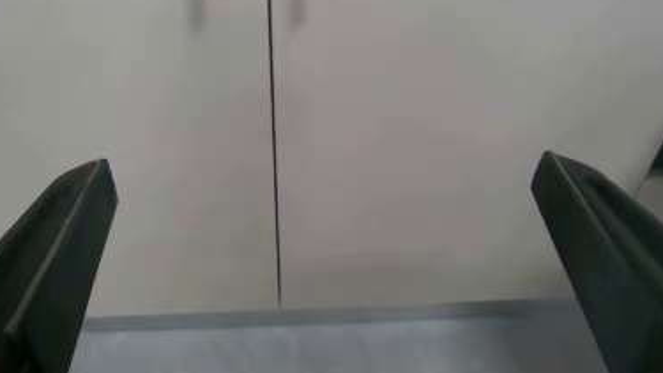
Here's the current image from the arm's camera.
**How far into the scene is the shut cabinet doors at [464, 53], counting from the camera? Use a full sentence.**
From where the picture was taken, the shut cabinet doors at [464, 53] is about 508 mm away.

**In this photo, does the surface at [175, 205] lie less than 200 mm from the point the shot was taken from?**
No

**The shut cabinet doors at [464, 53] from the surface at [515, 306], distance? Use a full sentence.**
Measured point to point, the shut cabinet doors at [464, 53] and the surface at [515, 306] are 484 mm apart.

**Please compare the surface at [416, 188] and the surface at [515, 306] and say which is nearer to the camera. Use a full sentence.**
In the depth comparison of the surface at [416, 188] and the surface at [515, 306], the closer one is the surface at [416, 188].

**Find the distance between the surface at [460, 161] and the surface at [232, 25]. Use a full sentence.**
From the surface at [460, 161] to the surface at [232, 25] it is 270 mm.

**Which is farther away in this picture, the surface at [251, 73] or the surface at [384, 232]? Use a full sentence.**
Of the pair the surface at [251, 73] and the surface at [384, 232], the one farther out is the surface at [384, 232].

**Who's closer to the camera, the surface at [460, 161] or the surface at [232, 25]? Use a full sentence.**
Looking at the surface at [460, 161] and the surface at [232, 25], what sits nearer the lens is the surface at [232, 25].

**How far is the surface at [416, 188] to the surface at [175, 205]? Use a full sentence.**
Measured point to point, the surface at [416, 188] and the surface at [175, 205] are 252 mm apart.

